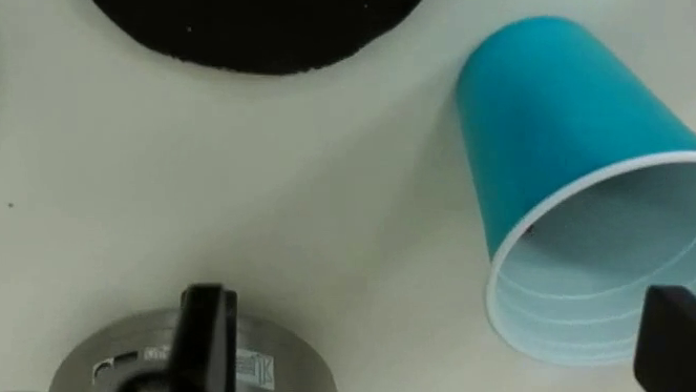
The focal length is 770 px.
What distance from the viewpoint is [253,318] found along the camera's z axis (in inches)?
16.01

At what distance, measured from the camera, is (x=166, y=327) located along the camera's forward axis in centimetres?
38.9

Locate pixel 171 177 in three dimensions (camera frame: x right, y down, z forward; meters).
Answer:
(-0.083, -0.009, 0.358)

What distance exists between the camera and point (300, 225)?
1.260ft

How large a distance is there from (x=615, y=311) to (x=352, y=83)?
0.14 metres

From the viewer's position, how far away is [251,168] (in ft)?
1.18

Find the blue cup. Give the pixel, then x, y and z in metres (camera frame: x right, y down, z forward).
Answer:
(572, 146), at (0.069, -0.015, 0.245)

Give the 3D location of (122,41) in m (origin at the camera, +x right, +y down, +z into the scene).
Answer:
(-0.092, -0.063, 0.311)

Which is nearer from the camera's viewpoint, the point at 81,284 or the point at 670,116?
the point at 670,116

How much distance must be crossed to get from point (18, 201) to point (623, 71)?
270 mm

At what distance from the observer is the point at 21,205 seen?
1.183ft

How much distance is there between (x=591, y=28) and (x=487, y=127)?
75 millimetres

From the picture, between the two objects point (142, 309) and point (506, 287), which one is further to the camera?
point (142, 309)

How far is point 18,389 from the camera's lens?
450 millimetres

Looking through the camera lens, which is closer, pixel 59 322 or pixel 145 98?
pixel 145 98

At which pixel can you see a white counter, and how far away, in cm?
(79, 206), 36.4 cm

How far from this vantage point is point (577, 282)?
30.3 centimetres

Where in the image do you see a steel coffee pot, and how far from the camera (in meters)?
[295,385], 0.386 meters

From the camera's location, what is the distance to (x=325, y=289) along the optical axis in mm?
414

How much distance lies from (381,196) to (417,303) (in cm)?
8.1
